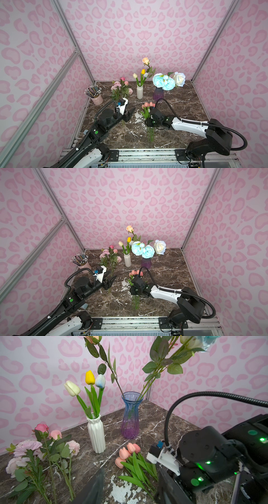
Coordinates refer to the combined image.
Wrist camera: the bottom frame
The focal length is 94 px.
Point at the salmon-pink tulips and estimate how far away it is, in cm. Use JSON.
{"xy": [123, 454], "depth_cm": 40.0}
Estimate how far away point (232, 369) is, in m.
0.493
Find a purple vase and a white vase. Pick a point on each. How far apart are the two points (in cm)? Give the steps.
Purple vase: at (130, 417), depth ≈ 45.8 cm
White vase: at (96, 436), depth ≈ 38.3 cm
Gap in the image plane ≈ 15.7 cm
Depth gap = 45.8 - 38.3 = 7.5 cm
Total distance = √(gap in the image plane² + depth gap²) = √(15.7² + 7.5²) = 17.4 cm
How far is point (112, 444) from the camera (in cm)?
49.2
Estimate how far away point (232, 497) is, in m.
0.341
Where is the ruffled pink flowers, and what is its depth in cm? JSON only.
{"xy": [27, 446], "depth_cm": 32.7}
